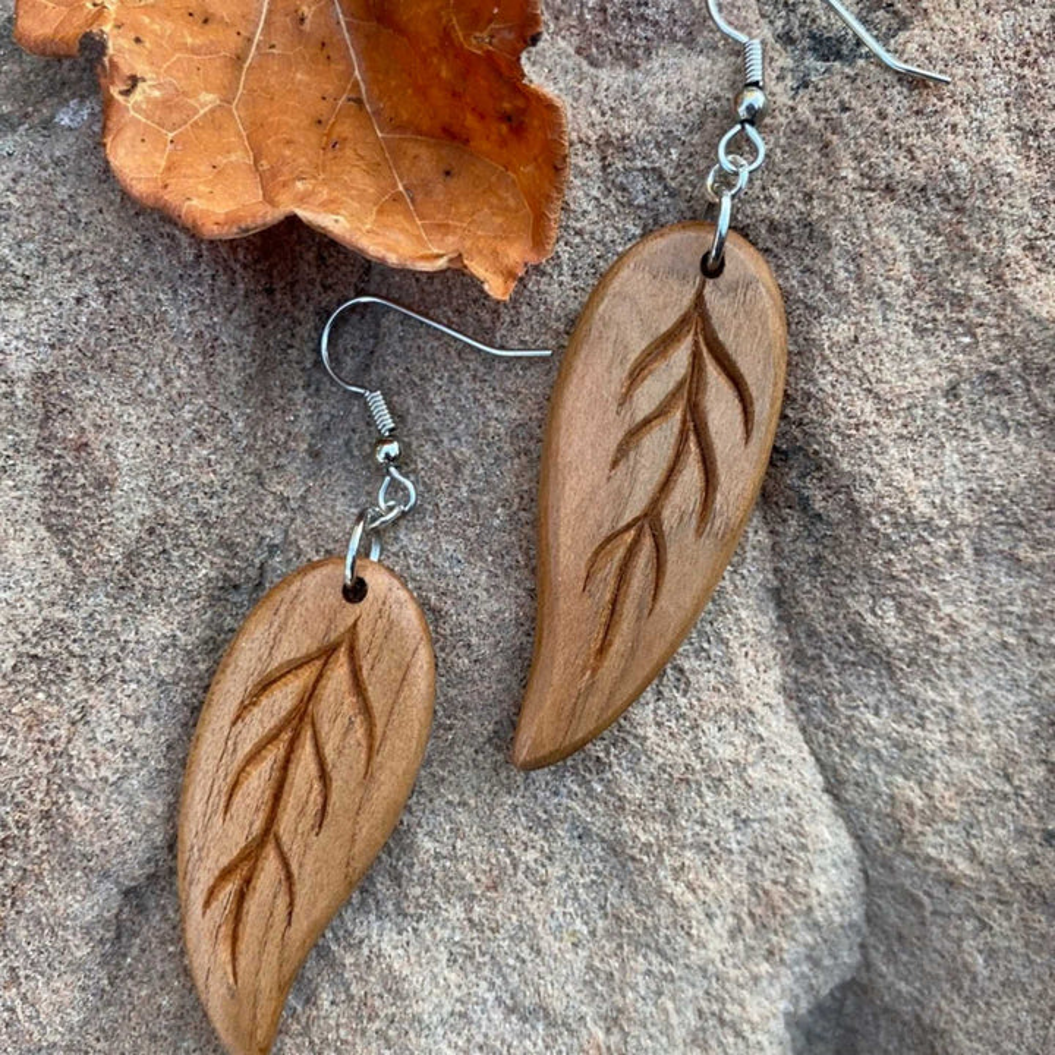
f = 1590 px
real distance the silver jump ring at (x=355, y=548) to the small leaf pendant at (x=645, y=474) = 1.0 in
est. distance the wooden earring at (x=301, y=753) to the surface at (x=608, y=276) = 1.9 in
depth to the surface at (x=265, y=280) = 5.5 in
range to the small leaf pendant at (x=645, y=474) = 5.3 in
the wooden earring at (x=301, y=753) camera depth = 5.3 in
